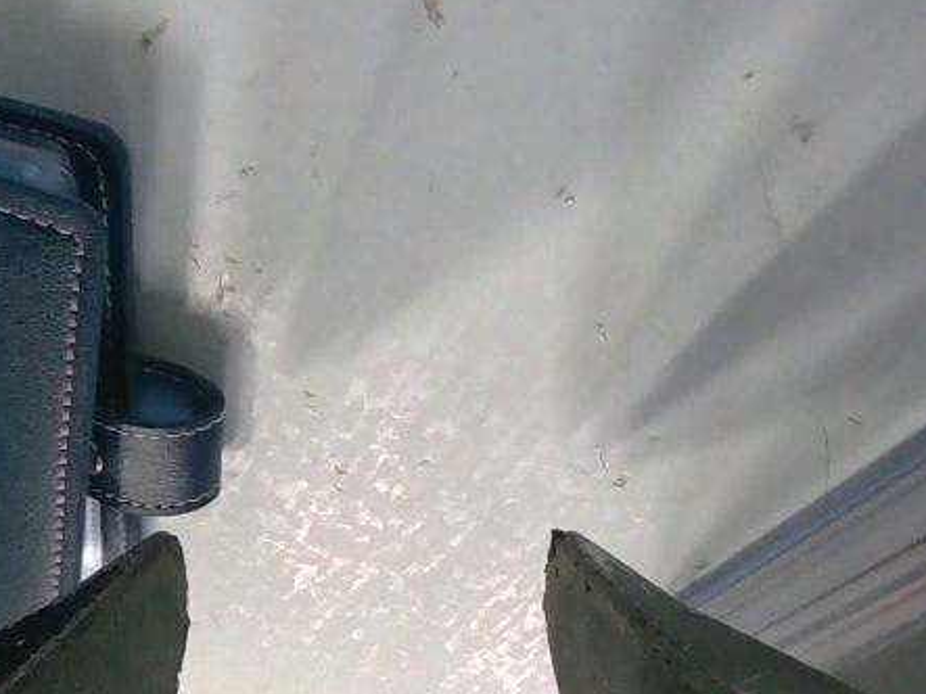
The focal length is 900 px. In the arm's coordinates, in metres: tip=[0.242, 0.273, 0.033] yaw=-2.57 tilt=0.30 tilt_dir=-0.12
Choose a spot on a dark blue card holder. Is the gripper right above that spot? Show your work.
Dark blue card holder: at (42, 442)
Spot straight below the gripper: (390, 470)
Gap right in the picture ≈ -0.055 m
Gap up in the picture ≈ 0.015 m
Picture right, in the arm's axes = (cos(yaw), sin(yaw)) = (cos(-2.57), sin(-2.57)) = (-0.841, -0.541)
Picture up, in the arm's axes = (-sin(yaw), cos(yaw)) = (0.541, -0.841)
Move = gap right · picture right + gap up · picture up = -0.055 · (-0.841, -0.541) + 0.015 · (0.541, -0.841) = (0.054, 0.017) m
New position = tip + move = (0.242, 0.273) + (0.054, 0.017) = (0.296, 0.290) m
Distance to move = √(0.054² + 0.017²) = 0.057 m
Lined up (within 0.02 m)? 0.057 ≥ 0.02, so no
